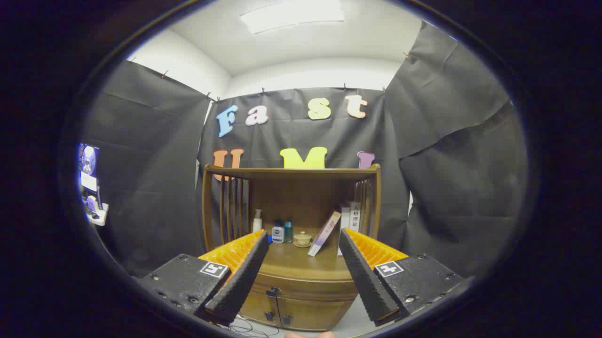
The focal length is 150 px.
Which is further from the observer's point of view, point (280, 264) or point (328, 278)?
point (280, 264)

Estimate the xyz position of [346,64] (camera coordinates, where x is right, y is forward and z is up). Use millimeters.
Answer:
(588, 1538, 1740)

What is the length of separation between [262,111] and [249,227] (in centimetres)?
108.8

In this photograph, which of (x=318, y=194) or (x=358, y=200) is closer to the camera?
(x=358, y=200)

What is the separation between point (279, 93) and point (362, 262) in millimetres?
1527

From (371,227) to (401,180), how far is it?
2.469 feet

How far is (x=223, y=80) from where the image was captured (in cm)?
183.2

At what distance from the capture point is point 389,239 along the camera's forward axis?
0.83 meters

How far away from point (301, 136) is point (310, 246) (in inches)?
34.37

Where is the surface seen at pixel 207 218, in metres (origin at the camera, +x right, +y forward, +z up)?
(-0.345, 0.425, -0.191)

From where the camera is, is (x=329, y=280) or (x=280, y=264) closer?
(x=329, y=280)

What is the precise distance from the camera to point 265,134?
1.17 metres

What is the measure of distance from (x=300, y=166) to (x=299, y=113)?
51.7cm

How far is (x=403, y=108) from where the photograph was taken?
83.3 cm

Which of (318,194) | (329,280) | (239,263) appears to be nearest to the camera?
(239,263)

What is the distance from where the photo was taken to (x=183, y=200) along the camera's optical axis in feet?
3.10

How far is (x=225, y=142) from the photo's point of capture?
1205 millimetres

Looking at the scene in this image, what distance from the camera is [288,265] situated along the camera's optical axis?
1.448 ft

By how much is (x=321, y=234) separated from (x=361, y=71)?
212.5cm

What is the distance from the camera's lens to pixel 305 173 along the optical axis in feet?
1.37

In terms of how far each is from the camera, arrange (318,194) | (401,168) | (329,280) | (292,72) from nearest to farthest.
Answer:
(329,280) < (318,194) < (401,168) < (292,72)

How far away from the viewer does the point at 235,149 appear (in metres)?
1.18

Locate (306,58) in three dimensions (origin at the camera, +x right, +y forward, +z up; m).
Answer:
(0.017, 1.700, 2.004)
